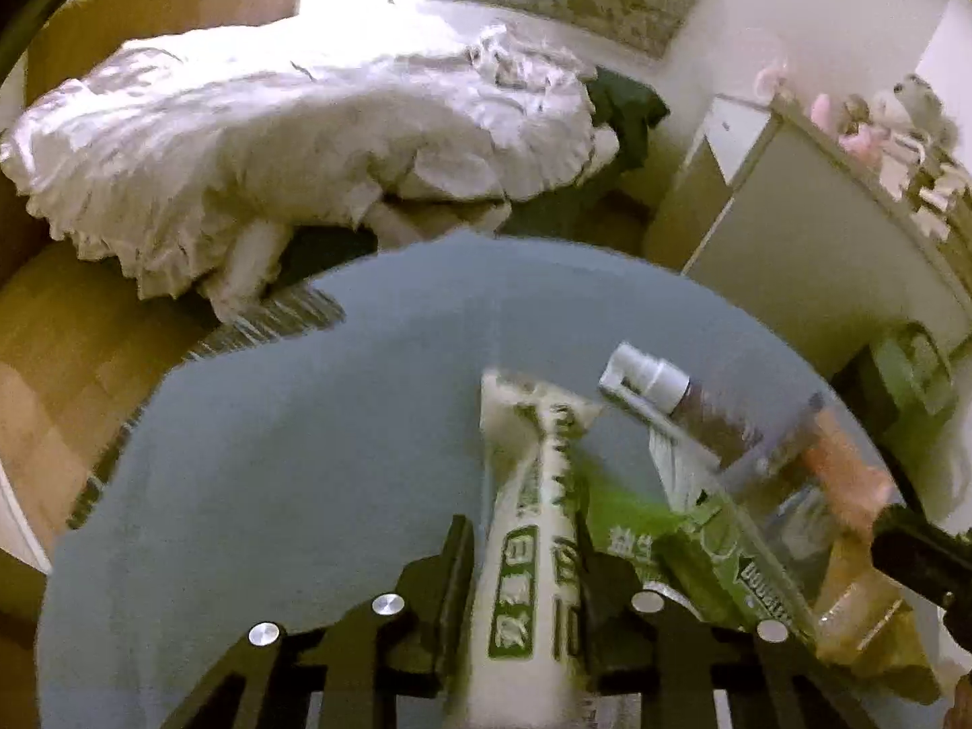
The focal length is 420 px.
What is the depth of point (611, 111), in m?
1.026
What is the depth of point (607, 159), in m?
0.912
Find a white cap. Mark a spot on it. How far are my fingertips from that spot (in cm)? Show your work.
Where the fingertips would meet: pixel (518, 534), depth ≈ 13.1 cm
White cap: pixel (653, 378), depth ≈ 18.8 cm
Ahead = object depth − fingertip depth = 18.8 − 13.1 = 5.7 cm
Right of the fingertips ≈ 6.4 cm
Down from the fingertips ≈ -5.7 cm
Straight-line distance = √(ahead² + right² + down²) = √(5.7² + 6.4² + (-5.7)²) = 10.3 cm
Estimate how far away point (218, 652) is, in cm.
8.4
